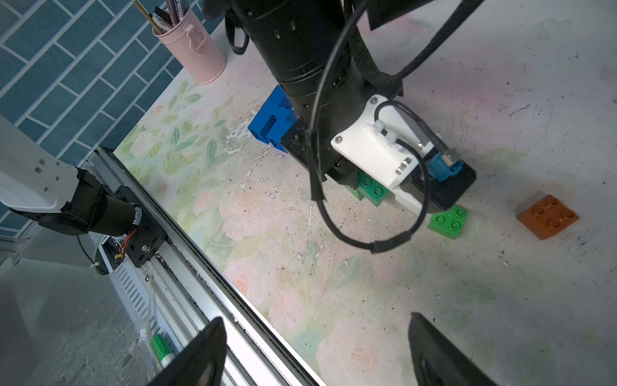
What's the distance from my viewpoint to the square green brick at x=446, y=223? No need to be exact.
250 mm.

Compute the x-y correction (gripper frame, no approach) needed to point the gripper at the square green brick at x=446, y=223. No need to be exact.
154 mm right, 47 mm down.

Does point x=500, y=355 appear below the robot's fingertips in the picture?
Yes.

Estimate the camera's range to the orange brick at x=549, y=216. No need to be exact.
221 mm.

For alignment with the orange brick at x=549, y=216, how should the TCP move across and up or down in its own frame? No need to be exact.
242 mm right, 25 mm down.

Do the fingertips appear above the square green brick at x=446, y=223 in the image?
No.

